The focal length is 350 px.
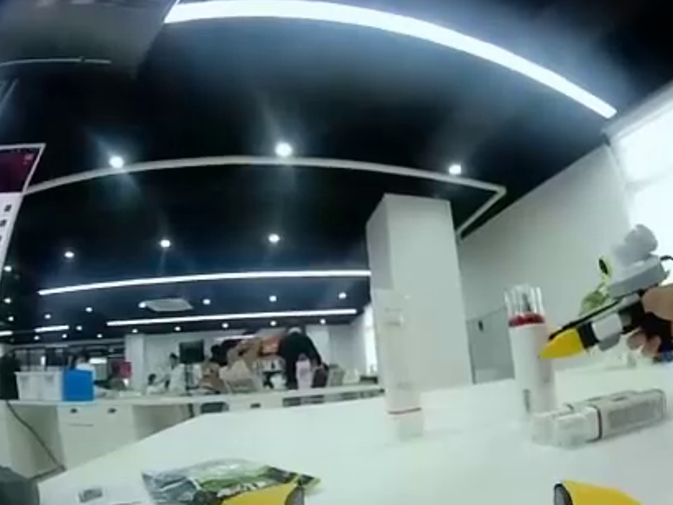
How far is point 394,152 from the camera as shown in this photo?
118.45 inches

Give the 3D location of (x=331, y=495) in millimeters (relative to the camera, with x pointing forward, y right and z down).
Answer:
(187, -11, 155)

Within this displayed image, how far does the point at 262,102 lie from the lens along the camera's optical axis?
8.013 feet

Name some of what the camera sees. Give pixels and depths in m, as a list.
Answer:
- small white bottle [403,407]: 0.375 m

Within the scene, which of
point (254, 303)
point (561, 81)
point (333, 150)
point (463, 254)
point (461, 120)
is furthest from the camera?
point (254, 303)

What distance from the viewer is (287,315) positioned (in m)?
5.397

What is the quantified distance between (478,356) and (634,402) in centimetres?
367.7

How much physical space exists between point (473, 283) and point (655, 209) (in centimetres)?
248.1

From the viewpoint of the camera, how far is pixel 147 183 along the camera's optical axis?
3.119m

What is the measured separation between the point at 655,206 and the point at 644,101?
0.907 metres

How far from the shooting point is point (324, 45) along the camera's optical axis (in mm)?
1996

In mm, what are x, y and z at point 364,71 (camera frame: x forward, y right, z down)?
(2206, 117, -1273)

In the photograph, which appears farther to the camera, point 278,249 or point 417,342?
point 278,249

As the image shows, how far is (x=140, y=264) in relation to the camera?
4.512 m

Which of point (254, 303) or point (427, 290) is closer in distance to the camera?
point (427, 290)

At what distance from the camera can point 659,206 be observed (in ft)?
5.668

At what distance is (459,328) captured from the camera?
2.940 meters

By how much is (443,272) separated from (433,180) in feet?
3.170
